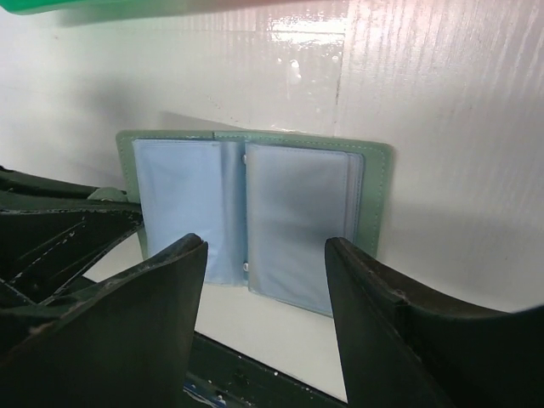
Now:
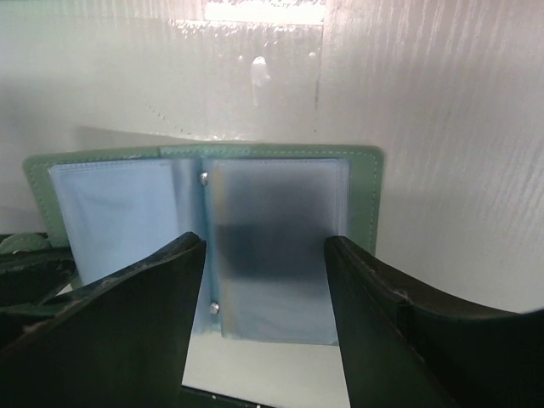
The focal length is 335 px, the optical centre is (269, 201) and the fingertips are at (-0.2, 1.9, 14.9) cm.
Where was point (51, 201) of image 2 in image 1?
[131, 166]
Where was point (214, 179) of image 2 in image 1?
[251, 161]
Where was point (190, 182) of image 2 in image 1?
[235, 160]
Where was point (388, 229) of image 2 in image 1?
[393, 221]
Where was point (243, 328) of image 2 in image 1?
[263, 288]
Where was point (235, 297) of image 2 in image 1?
[260, 260]
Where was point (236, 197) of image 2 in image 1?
[268, 177]
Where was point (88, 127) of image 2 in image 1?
[166, 111]
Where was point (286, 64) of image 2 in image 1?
[314, 66]
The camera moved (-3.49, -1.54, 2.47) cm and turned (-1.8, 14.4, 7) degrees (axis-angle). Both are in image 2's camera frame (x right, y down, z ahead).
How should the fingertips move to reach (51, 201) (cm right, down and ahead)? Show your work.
Same point in image 1: (131, 166)
Lens distortion: small
With the camera's turn undone = (131, 166) rotated by (1.8, -14.4, -7) degrees = (13, 175)
Disparity in x = 13 - 51 = -38 px
Pixels from centre = 13 - 269 = -256 px
Depth = (focal length * move right - pixels from centre * move ahead) / disparity = (335 * (-3.49) - (-256) * 2.47) / (-38) = (-1169.15 - (-632.32)) / (-38) = -536.83 / (-38) = 14.1 cm
Right of the camera ~ -9.3 cm
Down from the camera ~ 0.0 cm
From the fingertips = (right, down, depth) - fingertips = (-9.3, 0.0, 14.1) - (-0.2, 1.9, 14.9) = (-9.1, -1.9, -0.8) cm
Would the fingertips close on that exact spot? no
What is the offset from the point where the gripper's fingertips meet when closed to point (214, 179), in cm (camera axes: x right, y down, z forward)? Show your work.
Same point in image 1: (251, 161)
Lens distortion: small
With the camera's turn undone = (251, 161) rotated by (1.8, -14.4, -7) degrees = (158, 156)
Disparity in x = 158 - 214 = -56 px
Pixels from centre = 158 - 269 = -111 px
Depth = (focal length * move right - pixels from centre * move ahead) / disparity = (335 * (-3.49) - (-111) * 2.47) / (-56) = (-1169.15 - (-274.17)) / (-56) = -894.98 / (-56) = 16.0 cm
Right of the camera = (x - centre x) * depth / focal length = (214 - 269) * 16.0 / 335 = -2.6 cm
Down from the camera = (y - centre y) * depth / focal length = (179 - 201) * 16.0 / 335 = -1.1 cm
From the fingertips = (right, down, depth) - fingertips = (-2.6, -1.1, 16.0) - (-0.2, 1.9, 14.9) = (-2.4, -3.0, 1.1) cm
Would the fingertips close on that exact spot? no
